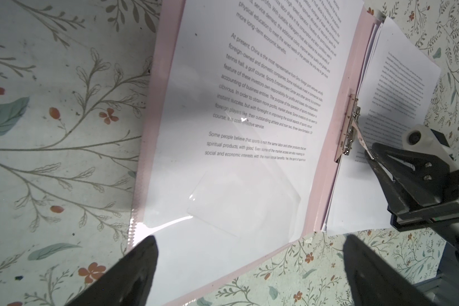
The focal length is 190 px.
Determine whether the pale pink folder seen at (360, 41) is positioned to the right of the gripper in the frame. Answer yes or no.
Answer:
yes
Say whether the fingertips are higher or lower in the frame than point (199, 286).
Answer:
higher
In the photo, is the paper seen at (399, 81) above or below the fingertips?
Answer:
above
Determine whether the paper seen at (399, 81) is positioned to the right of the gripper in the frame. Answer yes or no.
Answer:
yes
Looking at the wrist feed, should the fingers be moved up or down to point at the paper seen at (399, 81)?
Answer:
up
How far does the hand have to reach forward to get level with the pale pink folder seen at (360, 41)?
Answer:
about 225 millimetres
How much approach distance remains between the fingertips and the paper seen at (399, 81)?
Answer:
about 266 millimetres
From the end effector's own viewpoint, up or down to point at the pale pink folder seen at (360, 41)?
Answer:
up
